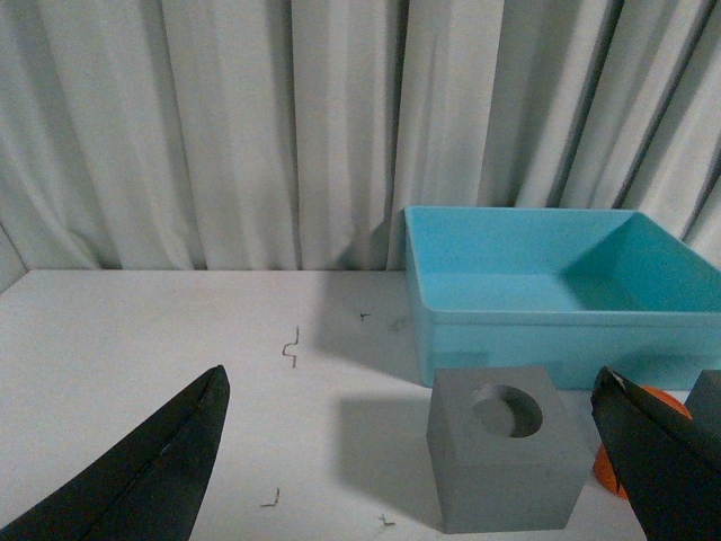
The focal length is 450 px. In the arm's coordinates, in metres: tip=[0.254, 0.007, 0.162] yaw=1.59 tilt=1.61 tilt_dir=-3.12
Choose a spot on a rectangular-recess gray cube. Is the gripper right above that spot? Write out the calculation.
Rectangular-recess gray cube: at (710, 397)
Going straight down, the gripper lands: below the image
Error right in the image ≈ 0.282 m
Error up in the image ≈ 0.196 m
Image right, in the arm's axes = (cos(yaw), sin(yaw)) = (cos(1.59), sin(1.59)) = (-0.019, 1.000)
Image up, in the arm's axes = (-sin(yaw), cos(yaw)) = (-1.000, -0.019)
Move = error right × image right + error up × image up = 0.282 × (-0.019, 1.000) + 0.196 × (-1.000, -0.019) = (-0.201, 0.278) m
New position = tip + move = (0.254, 0.007) + (-0.201, 0.278) = (0.053, 0.285) m
Length of the move = √((-0.201)² + 0.278²) = 0.343 m
Lined up (within 0.02 m)? 0.343 ≥ 0.02, so no
